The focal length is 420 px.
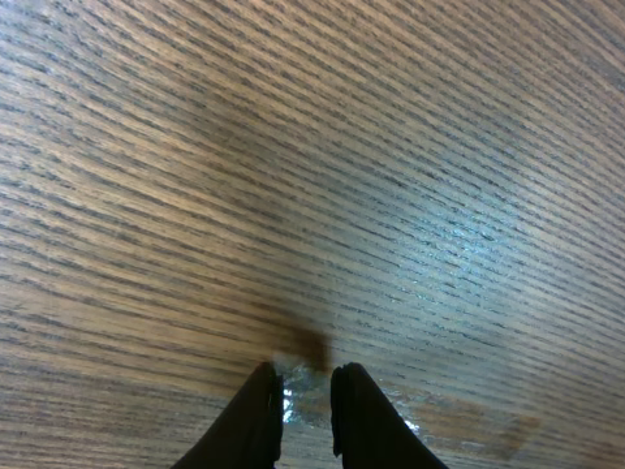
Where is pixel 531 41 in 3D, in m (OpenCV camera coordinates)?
(0.046, -0.041, 0.088)

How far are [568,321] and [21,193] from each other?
5.42 inches

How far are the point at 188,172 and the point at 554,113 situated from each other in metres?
0.082

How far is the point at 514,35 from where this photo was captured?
0.086 meters

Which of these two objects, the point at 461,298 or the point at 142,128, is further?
the point at 461,298

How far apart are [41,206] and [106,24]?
32mm

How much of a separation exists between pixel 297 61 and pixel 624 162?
8.9 cm

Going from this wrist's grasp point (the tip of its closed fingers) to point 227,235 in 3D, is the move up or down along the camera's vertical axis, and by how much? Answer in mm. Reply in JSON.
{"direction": "up", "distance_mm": 34}

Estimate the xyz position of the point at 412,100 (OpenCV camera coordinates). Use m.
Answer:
(0.020, -0.027, 0.085)

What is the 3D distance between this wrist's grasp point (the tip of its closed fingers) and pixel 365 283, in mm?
26

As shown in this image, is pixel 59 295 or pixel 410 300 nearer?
pixel 59 295

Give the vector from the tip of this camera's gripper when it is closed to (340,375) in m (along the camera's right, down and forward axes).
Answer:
(0.007, -0.001, 0.003)

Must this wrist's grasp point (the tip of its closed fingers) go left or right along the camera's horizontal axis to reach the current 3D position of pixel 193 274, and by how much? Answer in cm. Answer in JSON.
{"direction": "left", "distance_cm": 2.3}

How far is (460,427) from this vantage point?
0.125 m

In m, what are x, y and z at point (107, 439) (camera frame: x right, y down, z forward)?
(-0.045, 0.045, 0.091)

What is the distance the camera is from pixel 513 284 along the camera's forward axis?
0.111 m

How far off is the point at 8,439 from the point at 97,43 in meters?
0.079

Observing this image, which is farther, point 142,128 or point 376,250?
point 376,250

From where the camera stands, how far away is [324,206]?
0.087 m

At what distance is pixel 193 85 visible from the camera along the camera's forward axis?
73mm

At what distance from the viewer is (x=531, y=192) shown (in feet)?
0.334

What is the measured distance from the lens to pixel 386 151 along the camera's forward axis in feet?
0.286

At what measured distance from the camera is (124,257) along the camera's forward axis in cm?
7.9

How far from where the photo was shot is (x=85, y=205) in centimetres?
7.4
